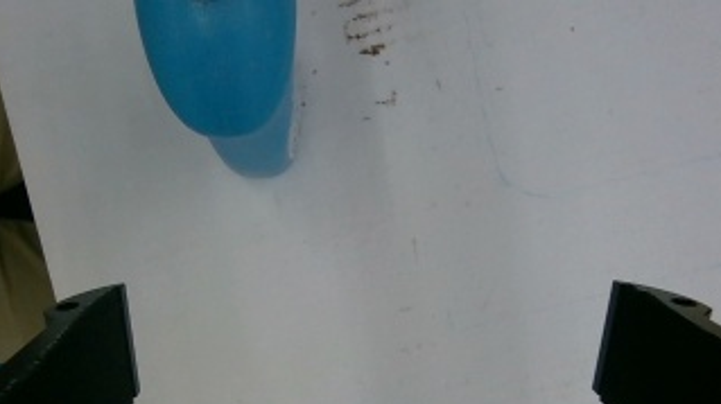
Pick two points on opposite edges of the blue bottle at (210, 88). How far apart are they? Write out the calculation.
Physical size ≈ 4.5 cm
Endpoints: (159, 88), (290, 88)
Apparent size = 290 - 159 = 131 px
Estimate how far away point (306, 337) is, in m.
0.325
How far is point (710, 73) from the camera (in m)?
0.315
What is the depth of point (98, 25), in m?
0.312
